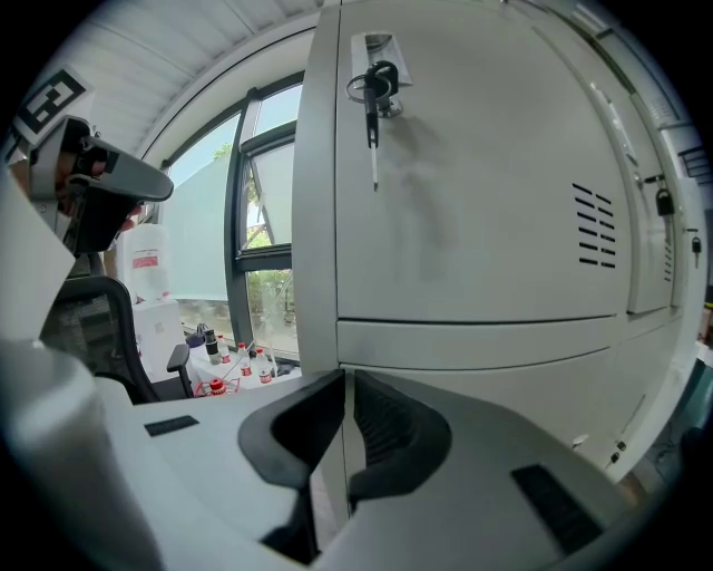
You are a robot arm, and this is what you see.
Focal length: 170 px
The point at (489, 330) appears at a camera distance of 3.7 in.
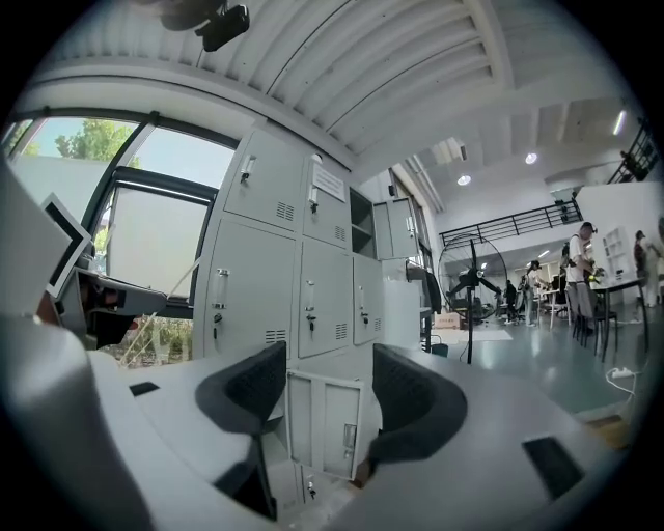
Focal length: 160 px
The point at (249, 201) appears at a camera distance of 18.1 in.
